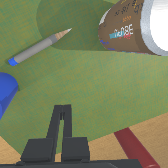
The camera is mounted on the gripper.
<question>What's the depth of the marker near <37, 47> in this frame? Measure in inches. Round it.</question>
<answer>approx. 6 in</answer>
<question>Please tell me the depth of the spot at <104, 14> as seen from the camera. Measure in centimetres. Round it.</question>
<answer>approx. 16 cm</answer>
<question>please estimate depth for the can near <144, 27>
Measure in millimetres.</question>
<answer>approx. 84 mm</answer>
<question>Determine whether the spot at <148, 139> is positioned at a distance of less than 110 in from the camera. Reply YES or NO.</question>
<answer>YES</answer>
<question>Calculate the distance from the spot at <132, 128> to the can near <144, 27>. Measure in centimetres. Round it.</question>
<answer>approx. 173 cm</answer>
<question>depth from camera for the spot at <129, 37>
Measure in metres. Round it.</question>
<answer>approx. 0.10 m</answer>
